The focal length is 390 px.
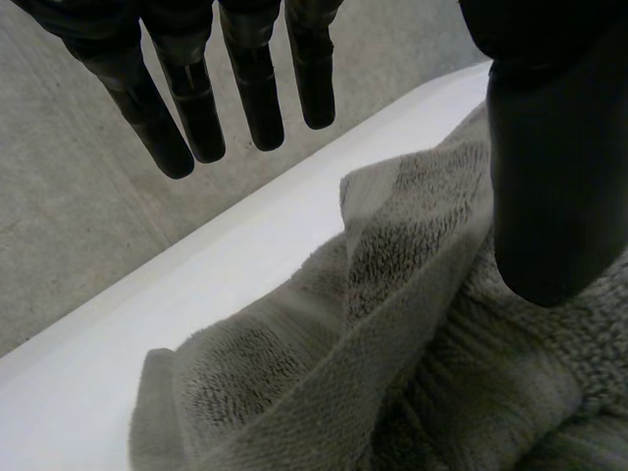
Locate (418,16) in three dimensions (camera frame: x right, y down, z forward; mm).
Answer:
(228, -492, 843)

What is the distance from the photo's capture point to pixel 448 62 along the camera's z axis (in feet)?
2.951

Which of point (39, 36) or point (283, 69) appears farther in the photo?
point (283, 69)

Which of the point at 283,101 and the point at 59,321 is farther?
the point at 283,101

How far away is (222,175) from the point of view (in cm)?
65.9

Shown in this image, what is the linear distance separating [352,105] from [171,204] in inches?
16.03

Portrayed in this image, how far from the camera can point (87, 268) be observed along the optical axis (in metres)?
0.571

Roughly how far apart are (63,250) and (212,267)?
27.9cm

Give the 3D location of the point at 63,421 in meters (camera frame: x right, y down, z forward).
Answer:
(-0.197, 0.143, 0.298)

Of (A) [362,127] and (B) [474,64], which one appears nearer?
(A) [362,127]

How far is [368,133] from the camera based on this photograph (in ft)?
2.089

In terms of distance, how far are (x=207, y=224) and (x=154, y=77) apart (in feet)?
0.791

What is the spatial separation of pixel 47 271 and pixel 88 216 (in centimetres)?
9.5

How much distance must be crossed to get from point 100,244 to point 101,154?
0.134 metres

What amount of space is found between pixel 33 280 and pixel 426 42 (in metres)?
0.879

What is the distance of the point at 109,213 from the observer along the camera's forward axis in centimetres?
57.8

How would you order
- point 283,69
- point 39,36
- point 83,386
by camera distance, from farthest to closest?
point 283,69, point 39,36, point 83,386

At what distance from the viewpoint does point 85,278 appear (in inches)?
22.47

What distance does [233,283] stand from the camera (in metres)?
0.364

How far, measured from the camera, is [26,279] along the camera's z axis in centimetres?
53.4

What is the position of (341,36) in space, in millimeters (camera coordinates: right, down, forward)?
(53, -396, 750)

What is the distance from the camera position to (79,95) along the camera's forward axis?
0.546 metres

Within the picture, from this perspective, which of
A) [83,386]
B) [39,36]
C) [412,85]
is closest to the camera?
[83,386]
